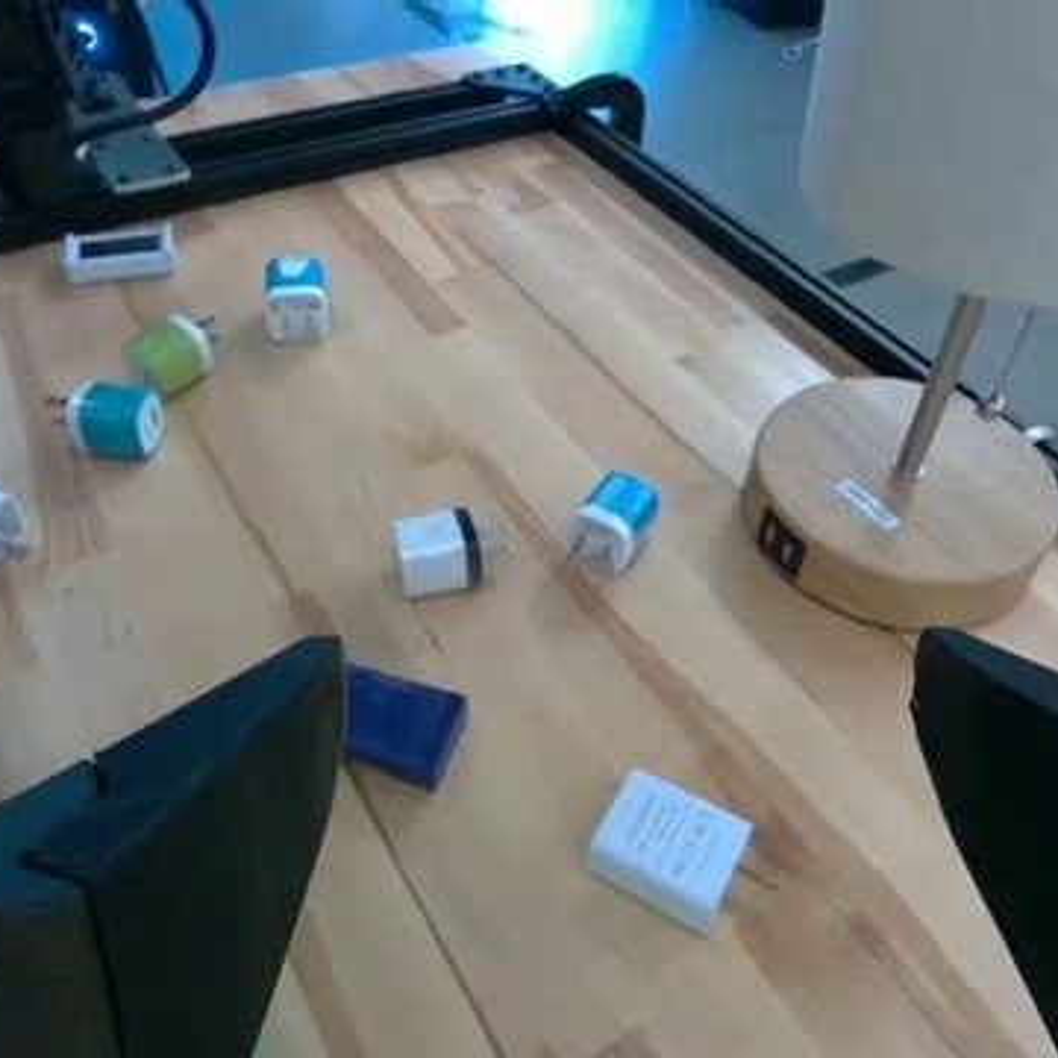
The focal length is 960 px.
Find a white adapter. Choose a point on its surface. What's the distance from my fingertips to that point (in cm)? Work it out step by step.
Where the fingertips would meet: pixel (655, 687), depth ≈ 10.9 cm
White adapter: pixel (668, 841), depth ≈ 32.1 cm
Ahead = object depth − fingertip depth = 32.1 − 10.9 = 21.2 cm
Right of the fingertips ≈ 2.5 cm
Down from the fingertips ≈ 8.8 cm
Total distance = √(ahead² + right² + down²) = √(21.2² + 2.5² + 8.8²) = 23.1 cm
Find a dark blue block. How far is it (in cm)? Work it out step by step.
Pixel: (407, 715)
Edge pixels: (385, 770), (409, 682)
Size in pixels = √((409 − 385)² + (770 − 682)²) = 91 px
Physical size ≈ 3.4 cm
Depth = focal length × physical size / size in pixels = 960 × 3.4 / 91 = 35.9 cm
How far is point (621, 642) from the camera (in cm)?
40.7
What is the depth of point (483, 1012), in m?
0.303
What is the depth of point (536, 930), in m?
0.321
